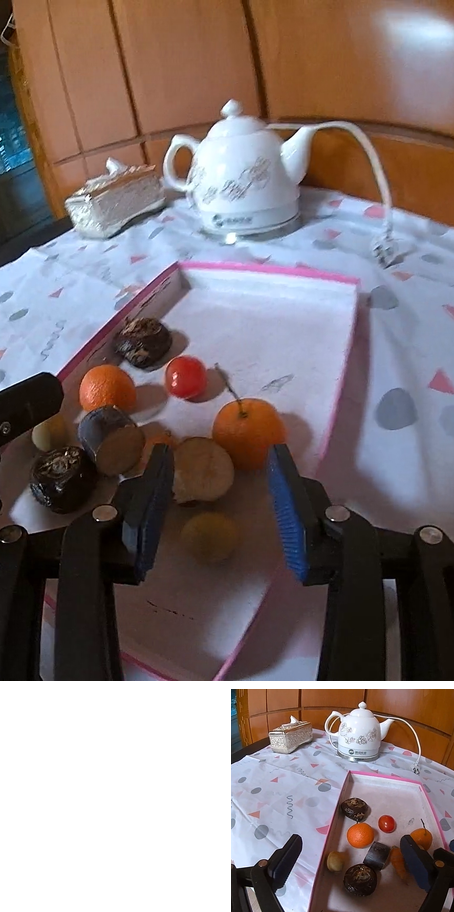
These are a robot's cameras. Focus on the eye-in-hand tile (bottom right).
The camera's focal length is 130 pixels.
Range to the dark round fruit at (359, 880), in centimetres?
The range from the camera to the dark round fruit at (359, 880) is 13.3 cm.

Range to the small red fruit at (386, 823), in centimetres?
The range from the camera to the small red fruit at (386, 823) is 20.5 cm.

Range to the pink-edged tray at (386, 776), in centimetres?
The range from the camera to the pink-edged tray at (386, 776) is 31.3 cm.

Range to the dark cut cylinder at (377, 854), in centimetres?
The range from the camera to the dark cut cylinder at (377, 854) is 15.5 cm.

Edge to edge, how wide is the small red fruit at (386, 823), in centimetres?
A grasp on the small red fruit at (386, 823) requires a jaw opening of about 3.2 cm.

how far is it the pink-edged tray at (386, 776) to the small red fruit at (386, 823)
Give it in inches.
The actual distance between the pink-edged tray at (386, 776) and the small red fruit at (386, 823) is close to 5.7 in.

